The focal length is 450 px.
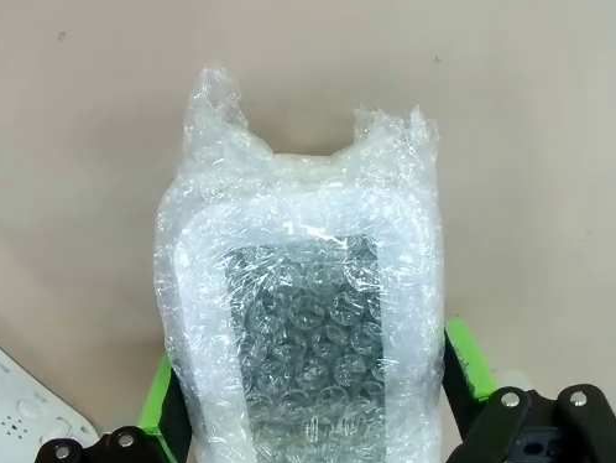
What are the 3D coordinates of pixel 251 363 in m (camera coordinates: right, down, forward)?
(-0.015, 0.035, 0.114)

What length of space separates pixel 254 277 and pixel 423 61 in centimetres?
10.8

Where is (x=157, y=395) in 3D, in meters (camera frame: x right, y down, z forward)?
(-0.039, 0.043, 0.108)

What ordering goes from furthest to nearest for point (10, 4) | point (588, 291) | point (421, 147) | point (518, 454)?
point (588, 291) > point (10, 4) > point (421, 147) > point (518, 454)

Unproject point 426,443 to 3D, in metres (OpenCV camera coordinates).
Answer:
(0.038, 0.068, 0.130)

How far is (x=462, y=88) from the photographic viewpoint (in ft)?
0.531

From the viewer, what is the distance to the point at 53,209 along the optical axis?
0.522 feet

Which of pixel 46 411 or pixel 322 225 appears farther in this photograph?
pixel 46 411

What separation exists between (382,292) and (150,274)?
9.4 cm

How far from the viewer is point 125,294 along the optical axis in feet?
0.548

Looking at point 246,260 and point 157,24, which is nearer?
point 246,260

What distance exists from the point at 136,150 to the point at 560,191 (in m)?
0.175

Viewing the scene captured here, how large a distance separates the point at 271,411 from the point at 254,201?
6.1 centimetres

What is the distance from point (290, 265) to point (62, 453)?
0.072 metres

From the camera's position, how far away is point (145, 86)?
0.154m

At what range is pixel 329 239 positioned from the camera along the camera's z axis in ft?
0.374

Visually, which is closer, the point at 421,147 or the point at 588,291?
the point at 421,147

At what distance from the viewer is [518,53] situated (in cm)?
16.1

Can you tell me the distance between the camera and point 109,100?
15.3cm

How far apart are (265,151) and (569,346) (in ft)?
0.575

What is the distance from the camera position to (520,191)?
17.1 centimetres

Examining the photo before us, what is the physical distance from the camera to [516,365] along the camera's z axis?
0.186 meters

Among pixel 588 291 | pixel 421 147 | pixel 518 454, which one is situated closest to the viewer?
pixel 518 454
